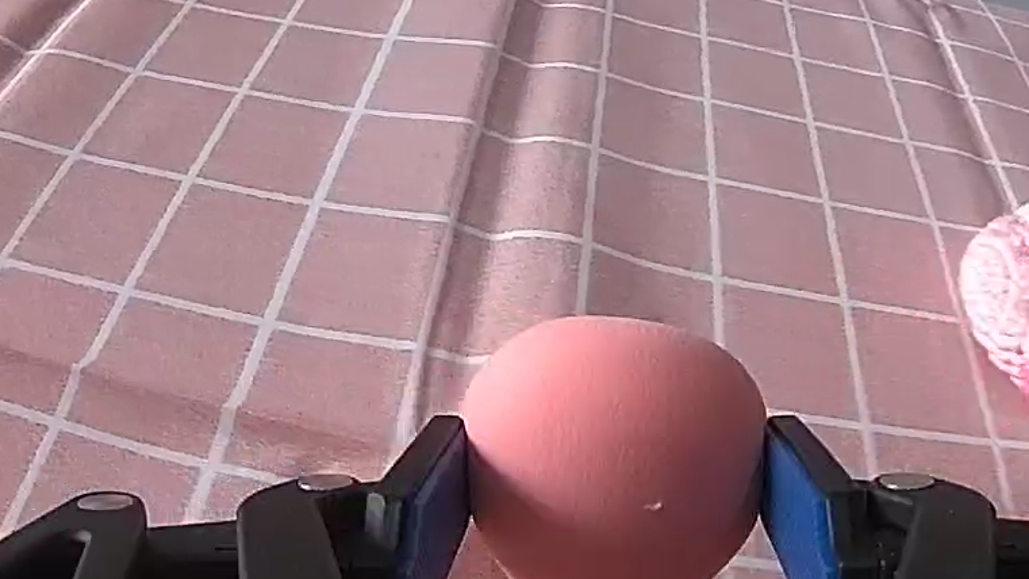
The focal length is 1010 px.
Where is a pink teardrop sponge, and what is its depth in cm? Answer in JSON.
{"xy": [617, 436], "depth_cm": 13.3}
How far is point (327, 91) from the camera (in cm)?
31.5
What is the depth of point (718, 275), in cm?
28.5
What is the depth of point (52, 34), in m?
0.307
